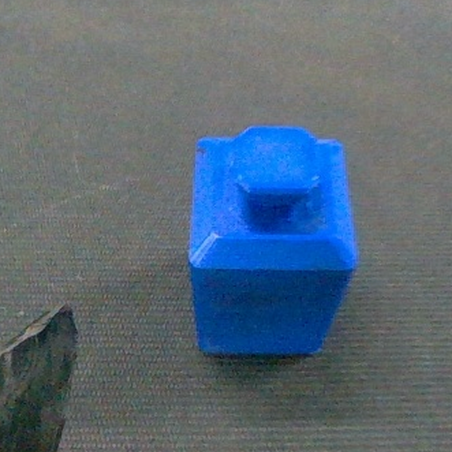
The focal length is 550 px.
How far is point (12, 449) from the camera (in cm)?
8.0
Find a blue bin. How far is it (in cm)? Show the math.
Location: (273, 250)
Edges: (190, 241), (354, 241)
Size in pixels = 354 − 190 = 164 px
Actual size ≈ 4.5 cm
Depth = focal length × actual size / size in pixels = 550 × 4.5 / 164 = 15.1 cm
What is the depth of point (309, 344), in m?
0.20
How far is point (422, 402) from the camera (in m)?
0.20
